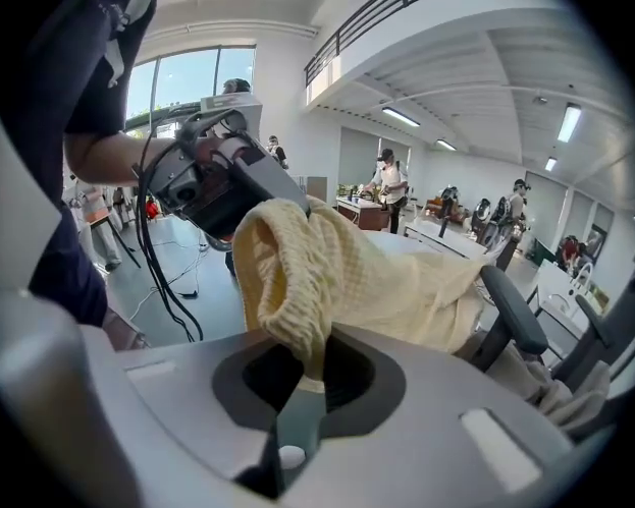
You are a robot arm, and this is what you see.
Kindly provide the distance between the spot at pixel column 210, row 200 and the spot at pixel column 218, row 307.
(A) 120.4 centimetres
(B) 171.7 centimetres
(A)
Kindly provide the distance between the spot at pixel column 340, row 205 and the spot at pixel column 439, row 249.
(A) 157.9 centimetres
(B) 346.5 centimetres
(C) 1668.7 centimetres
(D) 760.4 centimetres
(A)
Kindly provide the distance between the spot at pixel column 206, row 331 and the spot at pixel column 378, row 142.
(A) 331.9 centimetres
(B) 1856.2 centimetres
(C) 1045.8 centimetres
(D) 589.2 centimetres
(D)
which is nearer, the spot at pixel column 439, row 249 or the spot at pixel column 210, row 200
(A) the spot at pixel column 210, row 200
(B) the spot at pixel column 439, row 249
(A)
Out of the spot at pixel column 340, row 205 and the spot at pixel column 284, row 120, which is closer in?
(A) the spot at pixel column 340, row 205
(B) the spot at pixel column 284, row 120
(A)
